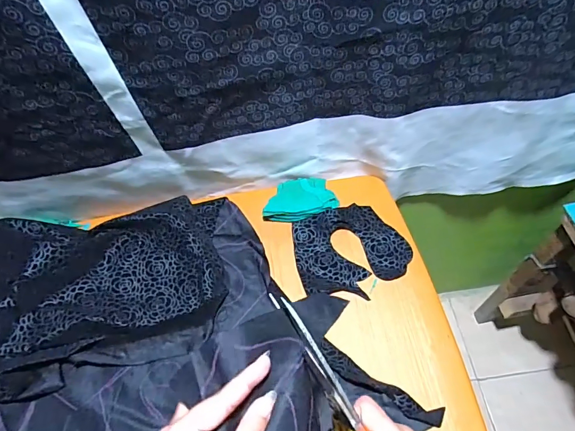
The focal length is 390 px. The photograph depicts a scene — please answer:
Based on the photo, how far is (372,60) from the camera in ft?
1.51

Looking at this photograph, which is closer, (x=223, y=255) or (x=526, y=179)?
(x=223, y=255)

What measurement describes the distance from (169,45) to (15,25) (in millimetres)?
134

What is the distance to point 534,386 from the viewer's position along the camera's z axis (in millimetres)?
1087

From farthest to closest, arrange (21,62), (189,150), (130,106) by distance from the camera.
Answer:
(189,150)
(130,106)
(21,62)

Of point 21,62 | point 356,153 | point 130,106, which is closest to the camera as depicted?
point 21,62

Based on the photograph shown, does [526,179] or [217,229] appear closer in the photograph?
[217,229]

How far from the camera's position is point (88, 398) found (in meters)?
0.51

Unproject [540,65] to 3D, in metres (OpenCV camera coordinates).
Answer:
(0.320, -0.191, 0.476)

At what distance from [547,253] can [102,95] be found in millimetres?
881

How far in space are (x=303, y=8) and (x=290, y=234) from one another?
32.3 cm

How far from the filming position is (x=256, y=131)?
541 mm

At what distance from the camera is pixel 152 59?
0.41 metres

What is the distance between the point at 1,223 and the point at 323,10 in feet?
1.74

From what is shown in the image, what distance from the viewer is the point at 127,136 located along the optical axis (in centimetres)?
50.8

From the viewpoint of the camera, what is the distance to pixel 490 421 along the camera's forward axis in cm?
106.5

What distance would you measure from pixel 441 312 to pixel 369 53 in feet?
1.16

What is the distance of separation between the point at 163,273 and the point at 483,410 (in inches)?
39.11

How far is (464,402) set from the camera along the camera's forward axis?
0.47m

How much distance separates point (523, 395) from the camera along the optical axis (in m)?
1.08

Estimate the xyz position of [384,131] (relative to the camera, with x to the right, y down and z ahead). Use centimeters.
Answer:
(14.0, -12.2, 55.2)

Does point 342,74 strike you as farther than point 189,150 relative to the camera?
No

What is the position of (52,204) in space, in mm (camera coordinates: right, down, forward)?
(-361, -17, 610)
